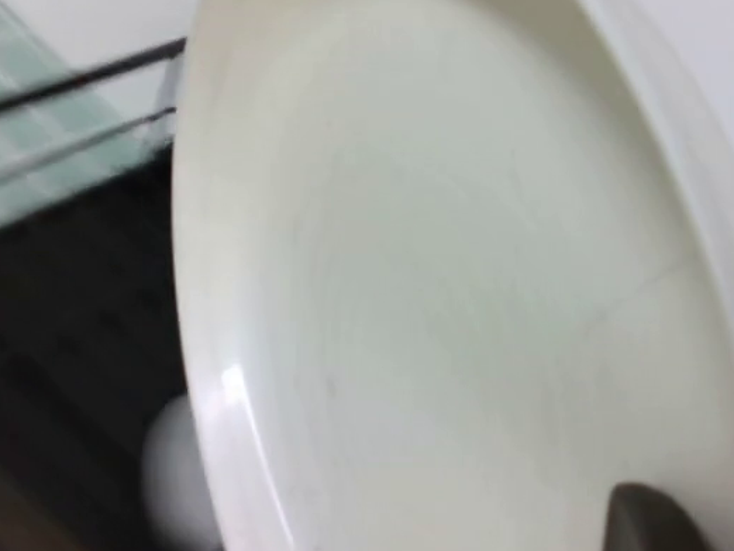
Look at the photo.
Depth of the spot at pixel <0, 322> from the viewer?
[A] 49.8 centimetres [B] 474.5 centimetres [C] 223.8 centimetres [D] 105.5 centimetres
[A] 49.8 centimetres
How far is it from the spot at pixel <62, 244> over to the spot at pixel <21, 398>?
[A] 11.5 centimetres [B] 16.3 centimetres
[A] 11.5 centimetres
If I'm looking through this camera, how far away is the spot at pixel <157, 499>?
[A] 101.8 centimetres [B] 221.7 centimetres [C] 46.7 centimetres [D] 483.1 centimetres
[C] 46.7 centimetres
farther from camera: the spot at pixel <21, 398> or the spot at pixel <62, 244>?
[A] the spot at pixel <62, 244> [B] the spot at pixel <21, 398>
[A] the spot at pixel <62, 244>
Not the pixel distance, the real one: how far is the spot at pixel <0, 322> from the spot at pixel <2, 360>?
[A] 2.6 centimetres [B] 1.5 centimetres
[A] 2.6 centimetres
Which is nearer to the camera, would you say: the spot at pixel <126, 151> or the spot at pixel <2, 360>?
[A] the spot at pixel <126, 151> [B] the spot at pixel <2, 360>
[B] the spot at pixel <2, 360>
